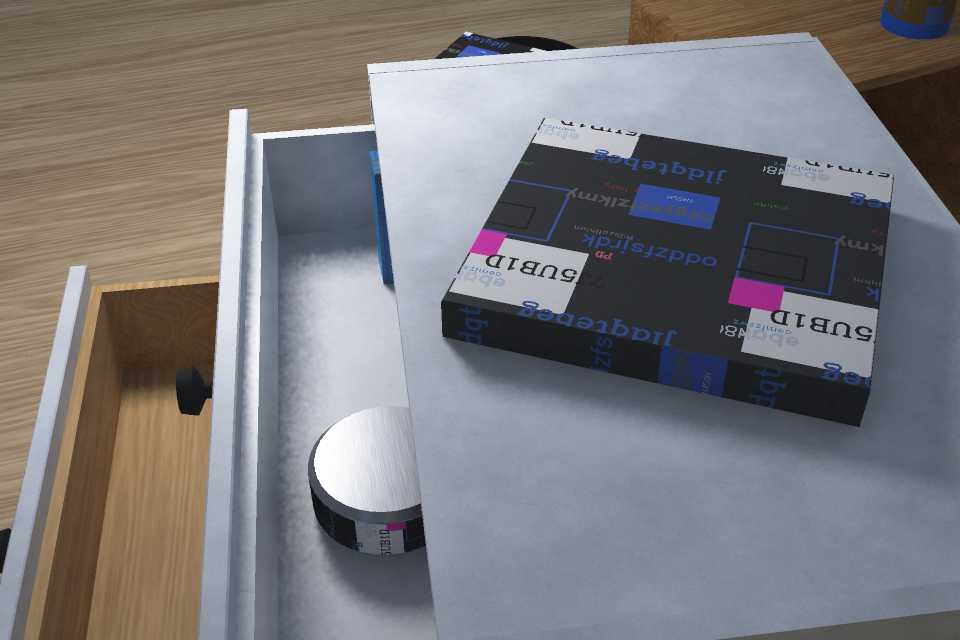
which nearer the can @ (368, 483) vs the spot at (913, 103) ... can @ (368, 483)
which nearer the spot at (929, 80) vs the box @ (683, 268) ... box @ (683, 268)
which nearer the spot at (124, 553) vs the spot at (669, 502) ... spot at (669, 502)
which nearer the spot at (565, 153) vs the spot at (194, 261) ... spot at (565, 153)
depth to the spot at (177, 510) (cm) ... 79.4
